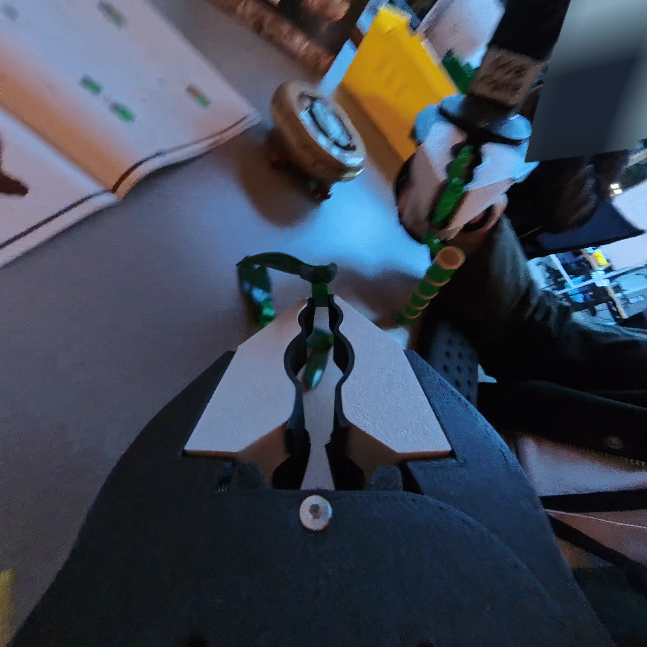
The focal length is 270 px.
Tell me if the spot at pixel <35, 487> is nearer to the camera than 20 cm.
yes
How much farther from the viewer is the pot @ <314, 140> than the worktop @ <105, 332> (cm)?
approximately 9.5 cm
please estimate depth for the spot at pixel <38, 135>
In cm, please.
approximately 14.7 cm
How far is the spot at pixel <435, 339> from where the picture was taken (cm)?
approximately 29.9 cm
